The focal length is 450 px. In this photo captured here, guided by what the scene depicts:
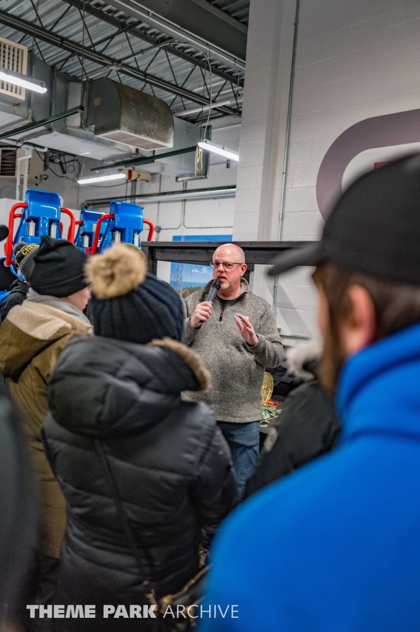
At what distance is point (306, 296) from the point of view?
4.13m

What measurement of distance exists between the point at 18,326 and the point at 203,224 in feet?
29.3

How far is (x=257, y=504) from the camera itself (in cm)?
42

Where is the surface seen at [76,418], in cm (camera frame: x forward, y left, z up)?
(104, 31, -24)

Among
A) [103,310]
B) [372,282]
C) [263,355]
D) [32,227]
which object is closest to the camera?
[372,282]

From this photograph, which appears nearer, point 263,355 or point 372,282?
point 372,282

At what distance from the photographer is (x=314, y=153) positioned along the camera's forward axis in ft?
13.6

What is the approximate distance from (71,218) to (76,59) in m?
4.05

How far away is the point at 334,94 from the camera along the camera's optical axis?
4.00 m

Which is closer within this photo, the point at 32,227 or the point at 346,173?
the point at 346,173

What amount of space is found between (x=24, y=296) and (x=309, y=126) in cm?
299

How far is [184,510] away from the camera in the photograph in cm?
113

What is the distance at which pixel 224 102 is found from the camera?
7539mm

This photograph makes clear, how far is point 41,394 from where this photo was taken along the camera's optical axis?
1.65 meters

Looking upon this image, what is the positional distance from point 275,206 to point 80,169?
9796 millimetres

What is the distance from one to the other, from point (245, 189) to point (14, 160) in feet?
25.3

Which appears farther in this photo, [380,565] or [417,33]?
[417,33]

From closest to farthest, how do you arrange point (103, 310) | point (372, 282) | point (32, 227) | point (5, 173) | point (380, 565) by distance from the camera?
1. point (380, 565)
2. point (372, 282)
3. point (103, 310)
4. point (32, 227)
5. point (5, 173)

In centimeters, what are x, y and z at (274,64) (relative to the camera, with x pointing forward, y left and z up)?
(432, -63, 244)

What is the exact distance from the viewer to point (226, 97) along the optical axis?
8453 millimetres

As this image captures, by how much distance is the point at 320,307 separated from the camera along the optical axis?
0.58m

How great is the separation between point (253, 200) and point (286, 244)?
4.63ft

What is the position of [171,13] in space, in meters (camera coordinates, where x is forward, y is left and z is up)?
(5.04, 0.43, 3.41)
